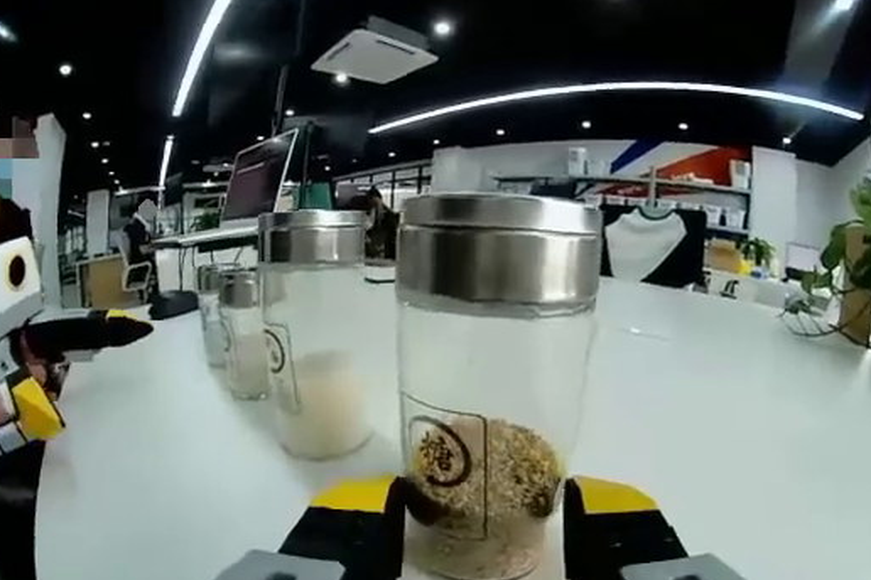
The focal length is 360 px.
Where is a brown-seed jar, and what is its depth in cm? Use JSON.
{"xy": [490, 388], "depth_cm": 8.3}
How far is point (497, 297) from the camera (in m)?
0.077
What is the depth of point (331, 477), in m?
0.150
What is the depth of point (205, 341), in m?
0.248
